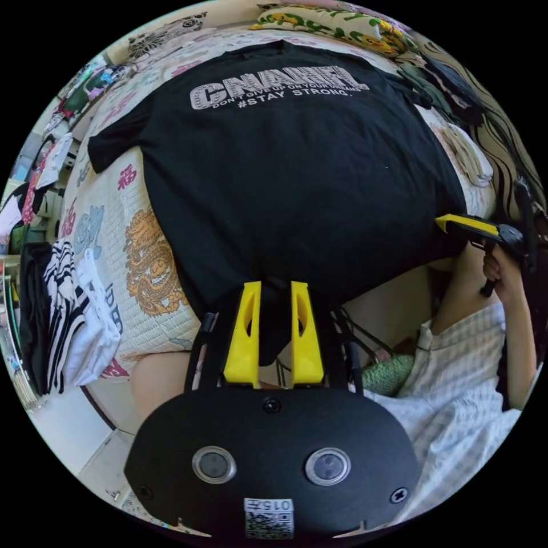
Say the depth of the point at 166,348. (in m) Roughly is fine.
I'd say 0.24 m.
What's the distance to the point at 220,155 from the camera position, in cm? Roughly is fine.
It's roughly 21 cm from the lens.
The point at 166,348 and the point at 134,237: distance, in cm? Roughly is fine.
Roughly 21 cm in a straight line.
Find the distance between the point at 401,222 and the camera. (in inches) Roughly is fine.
Estimated at 8 in.
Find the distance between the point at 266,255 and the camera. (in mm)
It's about 225 mm away.
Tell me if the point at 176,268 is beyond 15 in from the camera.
No
